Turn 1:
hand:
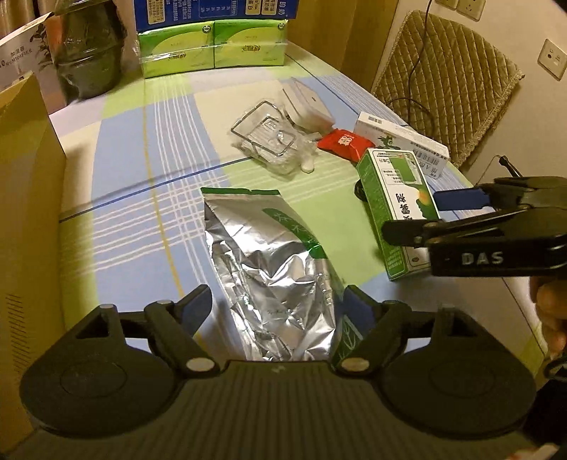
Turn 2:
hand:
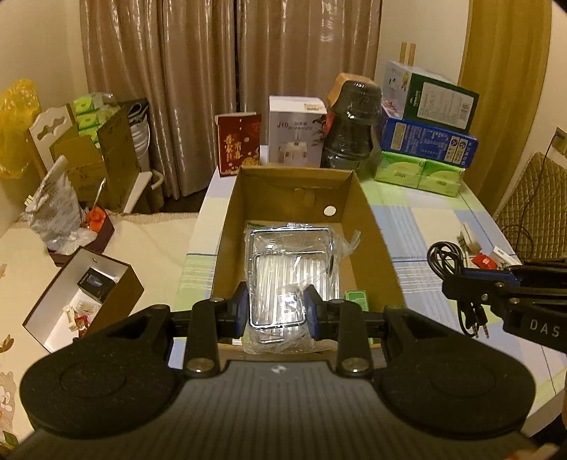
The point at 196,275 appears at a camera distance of 43.9 cm.
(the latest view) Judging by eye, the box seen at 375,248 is 35.5 cm from the camera.
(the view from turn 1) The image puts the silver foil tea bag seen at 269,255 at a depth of 13.5 cm.
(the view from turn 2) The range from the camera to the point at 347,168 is 63.7 cm.
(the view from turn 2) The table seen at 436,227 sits 56.0 cm from the camera.
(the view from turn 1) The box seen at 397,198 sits 20.0 cm from the camera.
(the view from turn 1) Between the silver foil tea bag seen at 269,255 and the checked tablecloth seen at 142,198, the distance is 16.6 cm.
